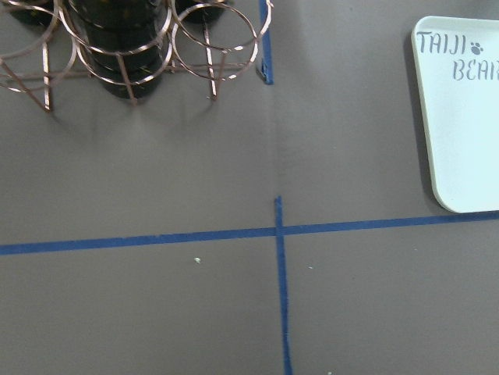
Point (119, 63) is 8.3 cm above the tabletop.
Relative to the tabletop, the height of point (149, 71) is 5.7 cm.
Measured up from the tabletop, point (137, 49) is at 10.0 cm.
